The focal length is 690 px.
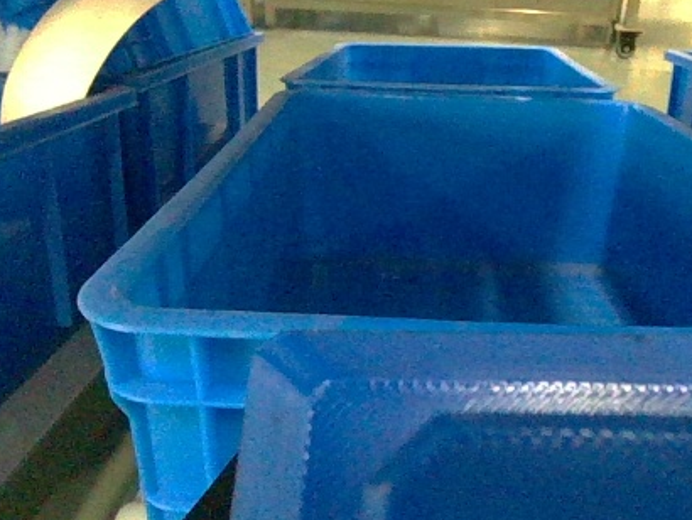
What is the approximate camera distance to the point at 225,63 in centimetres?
88.6

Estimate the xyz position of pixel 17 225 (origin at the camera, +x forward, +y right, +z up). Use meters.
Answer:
(0.448, -0.203, 0.022)

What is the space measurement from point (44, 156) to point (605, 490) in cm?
46.5

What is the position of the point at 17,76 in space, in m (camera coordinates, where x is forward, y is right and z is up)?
(0.560, -0.255, 0.144)

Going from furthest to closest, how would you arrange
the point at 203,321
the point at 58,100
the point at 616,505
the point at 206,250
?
the point at 58,100, the point at 206,250, the point at 203,321, the point at 616,505

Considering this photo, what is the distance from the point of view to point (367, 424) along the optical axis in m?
0.072

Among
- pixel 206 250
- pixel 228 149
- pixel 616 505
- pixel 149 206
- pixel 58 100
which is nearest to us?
pixel 616 505

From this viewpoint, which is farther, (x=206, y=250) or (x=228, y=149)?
(x=228, y=149)

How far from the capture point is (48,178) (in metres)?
0.472

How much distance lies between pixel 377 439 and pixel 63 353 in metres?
0.434

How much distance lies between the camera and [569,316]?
1.766 ft

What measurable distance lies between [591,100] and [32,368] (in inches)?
18.69

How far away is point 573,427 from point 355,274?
0.537m

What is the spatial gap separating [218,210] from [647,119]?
0.362 metres

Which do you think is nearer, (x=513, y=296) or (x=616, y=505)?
(x=616, y=505)

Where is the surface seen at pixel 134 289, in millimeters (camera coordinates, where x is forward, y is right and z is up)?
(231, -68, -10)

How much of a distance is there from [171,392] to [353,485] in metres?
0.158

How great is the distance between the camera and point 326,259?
2.070 feet

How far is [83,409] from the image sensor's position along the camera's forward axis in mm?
418

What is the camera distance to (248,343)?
0.697 ft

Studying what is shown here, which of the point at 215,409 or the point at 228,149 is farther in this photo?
the point at 228,149

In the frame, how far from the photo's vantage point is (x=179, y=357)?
0.214 m

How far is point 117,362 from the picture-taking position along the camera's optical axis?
0.216m
